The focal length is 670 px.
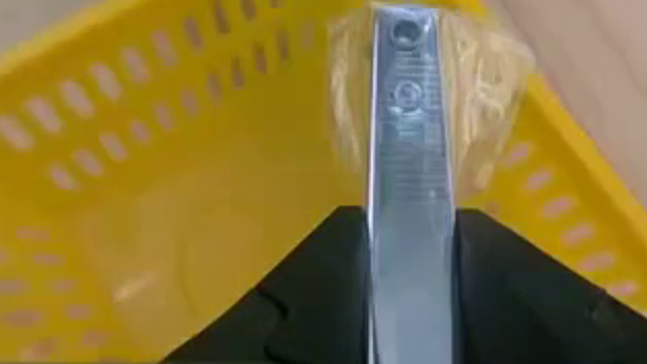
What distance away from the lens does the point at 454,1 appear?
13.4 centimetres

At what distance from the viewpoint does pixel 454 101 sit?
4.48 inches

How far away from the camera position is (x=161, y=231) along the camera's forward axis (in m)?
0.171

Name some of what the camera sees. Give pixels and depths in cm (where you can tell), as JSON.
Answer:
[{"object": "yellow bin", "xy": [13, 136], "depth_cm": 13.6}, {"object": "clear wrapper", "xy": [406, 116]}]

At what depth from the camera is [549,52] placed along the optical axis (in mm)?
194

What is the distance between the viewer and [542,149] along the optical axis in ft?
0.455

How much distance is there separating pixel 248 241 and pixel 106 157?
4.1 centimetres

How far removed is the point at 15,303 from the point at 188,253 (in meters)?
0.052

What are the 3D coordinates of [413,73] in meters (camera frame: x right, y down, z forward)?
(0.015, -0.018, 0.110)

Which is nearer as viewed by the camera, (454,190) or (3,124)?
(454,190)

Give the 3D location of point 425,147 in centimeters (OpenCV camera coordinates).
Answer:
(1.6, -0.6, 10.6)

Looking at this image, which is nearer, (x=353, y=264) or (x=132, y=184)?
(x=353, y=264)

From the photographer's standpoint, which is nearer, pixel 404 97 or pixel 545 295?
pixel 545 295

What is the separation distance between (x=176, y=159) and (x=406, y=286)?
0.094 metres

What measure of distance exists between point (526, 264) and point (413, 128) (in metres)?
0.033

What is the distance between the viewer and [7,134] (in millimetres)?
135

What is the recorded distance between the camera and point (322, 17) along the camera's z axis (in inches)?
6.36

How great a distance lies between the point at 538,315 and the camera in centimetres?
7.0
